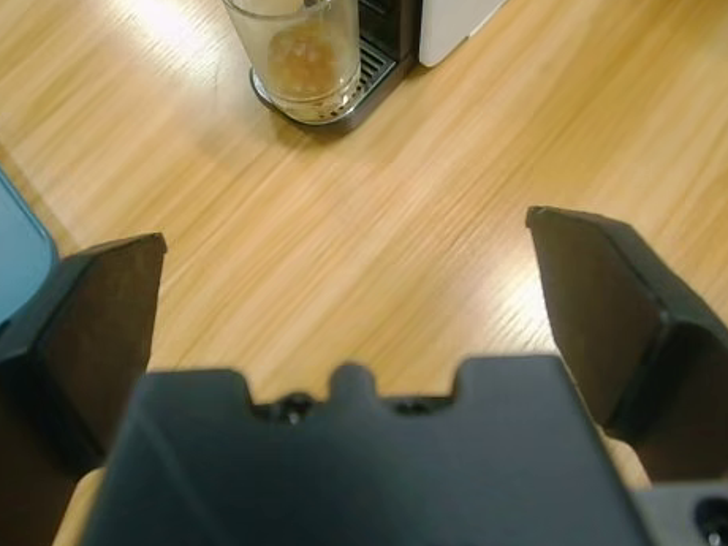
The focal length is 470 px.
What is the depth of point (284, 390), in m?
0.28
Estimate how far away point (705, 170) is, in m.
0.29
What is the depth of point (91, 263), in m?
0.09
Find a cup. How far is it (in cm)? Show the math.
Pixel: (296, 29)
Edge pixels: (232, 18), (356, 13)
Span in the image = √((356 - 232)² + (18 - 13)²) = 124 px
Physical span ≈ 6.4 cm
Depth = focal length × physical span / span in the image = 470 × 6.4 / 124 = 24.3 cm
